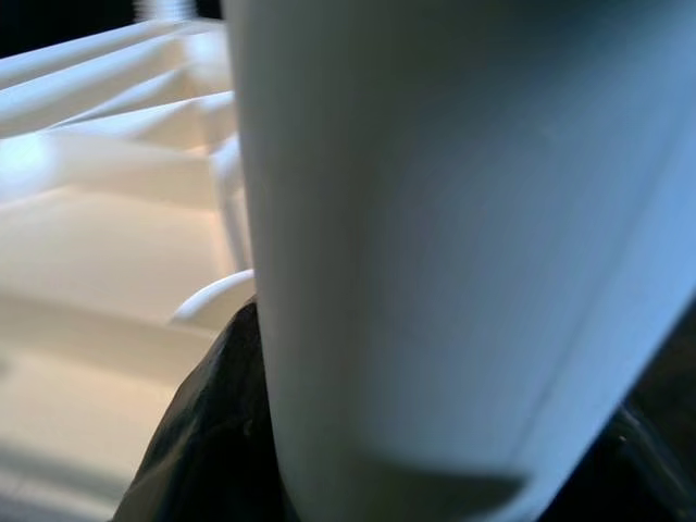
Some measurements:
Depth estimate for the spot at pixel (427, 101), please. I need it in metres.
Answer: 0.041 metres.
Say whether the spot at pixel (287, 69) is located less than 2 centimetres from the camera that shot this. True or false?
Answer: False.
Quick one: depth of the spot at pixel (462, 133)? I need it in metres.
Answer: 0.042 metres.
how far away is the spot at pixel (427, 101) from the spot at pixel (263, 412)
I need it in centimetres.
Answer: 4.5 centimetres.
